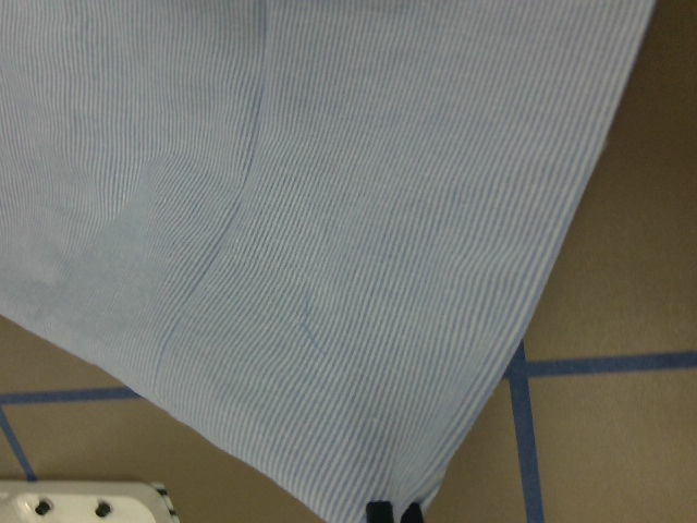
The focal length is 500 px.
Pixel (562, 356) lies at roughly 273 millimeters from the camera.
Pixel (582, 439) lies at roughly 287 millimeters from the camera.
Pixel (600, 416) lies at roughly 280 millimeters from the camera.
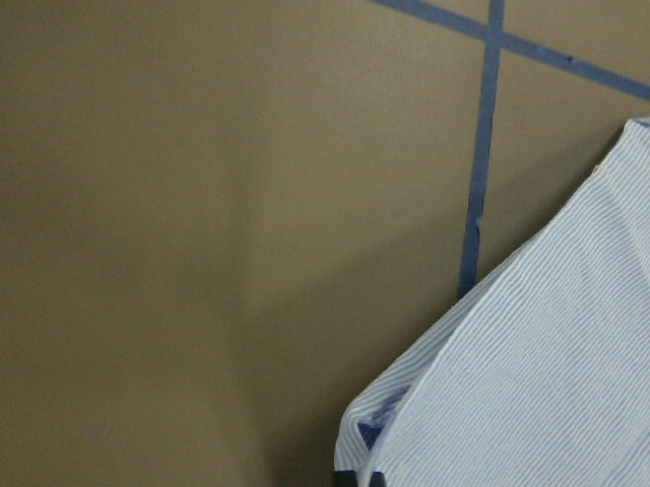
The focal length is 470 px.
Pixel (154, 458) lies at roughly 190 millimeters from the camera.
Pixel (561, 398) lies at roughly 236 millimeters from the camera.
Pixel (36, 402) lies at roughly 180 millimeters from the camera.
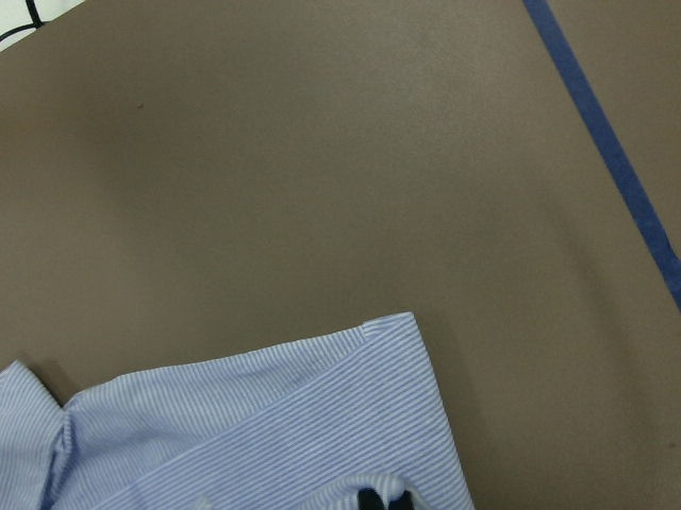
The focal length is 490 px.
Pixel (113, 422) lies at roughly 270 millimeters from the camera.
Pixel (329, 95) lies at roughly 265 millimeters from the camera.
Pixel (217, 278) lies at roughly 269 millimeters from the camera.
